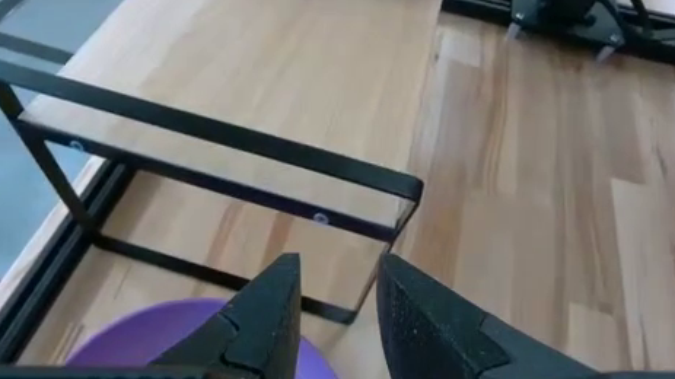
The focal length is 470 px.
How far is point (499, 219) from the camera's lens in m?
0.416

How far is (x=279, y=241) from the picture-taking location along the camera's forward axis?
37.4 cm

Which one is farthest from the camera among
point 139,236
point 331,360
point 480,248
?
point 480,248

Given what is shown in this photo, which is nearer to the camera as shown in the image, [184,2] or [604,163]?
[184,2]

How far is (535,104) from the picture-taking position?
0.513m

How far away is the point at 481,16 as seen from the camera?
590mm

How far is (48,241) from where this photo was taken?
32.8cm

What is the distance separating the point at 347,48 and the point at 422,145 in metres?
0.186

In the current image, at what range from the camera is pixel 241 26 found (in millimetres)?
291

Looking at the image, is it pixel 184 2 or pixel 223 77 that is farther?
pixel 184 2

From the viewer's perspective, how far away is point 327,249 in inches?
14.76

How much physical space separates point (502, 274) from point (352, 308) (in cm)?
12.6

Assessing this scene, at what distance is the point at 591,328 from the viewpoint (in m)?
0.366

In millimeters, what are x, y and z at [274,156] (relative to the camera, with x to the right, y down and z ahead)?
(-26, -13, 191)

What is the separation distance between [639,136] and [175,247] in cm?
46.7

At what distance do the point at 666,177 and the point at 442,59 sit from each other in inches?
9.75

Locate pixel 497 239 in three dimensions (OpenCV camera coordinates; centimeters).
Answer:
(13.3, 4.2, 40.3)

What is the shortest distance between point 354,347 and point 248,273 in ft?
0.313

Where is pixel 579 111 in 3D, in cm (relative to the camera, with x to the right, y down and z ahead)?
(25.3, -8.2, 51.4)

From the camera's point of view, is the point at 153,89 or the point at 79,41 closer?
the point at 153,89

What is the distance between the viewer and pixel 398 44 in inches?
11.84

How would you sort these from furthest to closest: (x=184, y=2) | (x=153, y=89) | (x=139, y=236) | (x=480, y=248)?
1. (x=480, y=248)
2. (x=139, y=236)
3. (x=184, y=2)
4. (x=153, y=89)

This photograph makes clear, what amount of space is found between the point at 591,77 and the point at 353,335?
41.6cm
